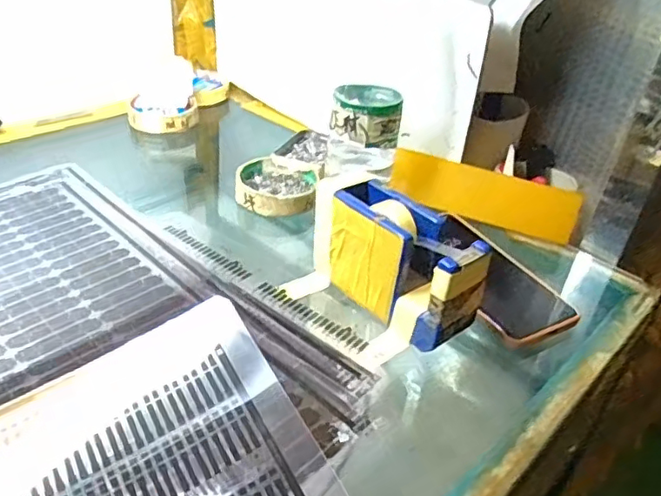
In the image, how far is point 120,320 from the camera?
1.358 ft

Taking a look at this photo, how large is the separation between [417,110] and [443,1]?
0.114m

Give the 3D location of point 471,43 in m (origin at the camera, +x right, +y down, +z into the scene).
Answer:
(0.128, -0.184, 0.521)

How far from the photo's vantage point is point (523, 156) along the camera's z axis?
0.660 m

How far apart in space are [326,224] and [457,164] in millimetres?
203

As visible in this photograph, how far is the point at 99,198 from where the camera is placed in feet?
1.802

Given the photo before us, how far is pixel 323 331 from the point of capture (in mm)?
423

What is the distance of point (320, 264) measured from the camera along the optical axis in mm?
471

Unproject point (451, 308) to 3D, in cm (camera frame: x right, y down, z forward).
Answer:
(8.2, 4.1, 39.3)

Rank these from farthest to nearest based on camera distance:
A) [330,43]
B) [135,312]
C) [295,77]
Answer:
1. [295,77]
2. [330,43]
3. [135,312]

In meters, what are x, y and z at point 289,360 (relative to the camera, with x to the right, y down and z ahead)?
(-0.028, 0.077, 0.396)

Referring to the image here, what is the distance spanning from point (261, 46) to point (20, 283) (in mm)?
465

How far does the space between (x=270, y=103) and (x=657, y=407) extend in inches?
35.79

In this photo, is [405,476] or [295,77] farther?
[295,77]

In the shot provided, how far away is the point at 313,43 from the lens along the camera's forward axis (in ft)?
2.309

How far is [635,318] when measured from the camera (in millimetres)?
474

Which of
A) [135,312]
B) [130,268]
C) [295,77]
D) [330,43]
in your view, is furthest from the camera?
[295,77]

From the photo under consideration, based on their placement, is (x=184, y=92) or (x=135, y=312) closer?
(x=135, y=312)

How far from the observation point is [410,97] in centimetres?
61.4

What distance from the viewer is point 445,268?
0.370 metres

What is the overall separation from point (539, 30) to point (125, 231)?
47.2cm

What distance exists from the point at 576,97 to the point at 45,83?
2.044 feet

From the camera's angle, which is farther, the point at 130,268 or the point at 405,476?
the point at 405,476
